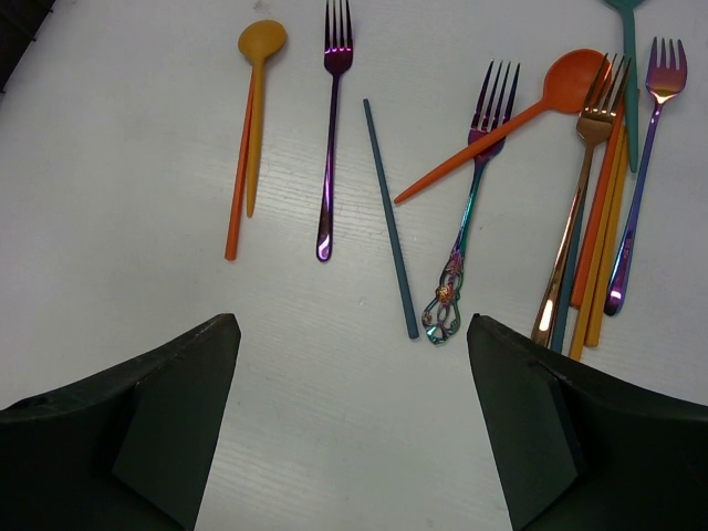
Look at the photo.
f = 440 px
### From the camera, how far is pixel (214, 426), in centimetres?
12.5 centimetres from the camera.

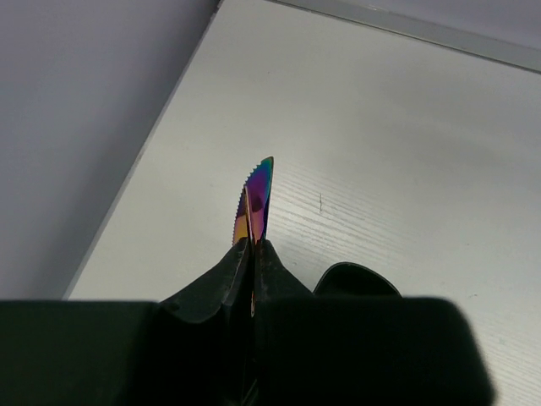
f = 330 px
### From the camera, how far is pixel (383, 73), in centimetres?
32.8 centimetres from the camera.

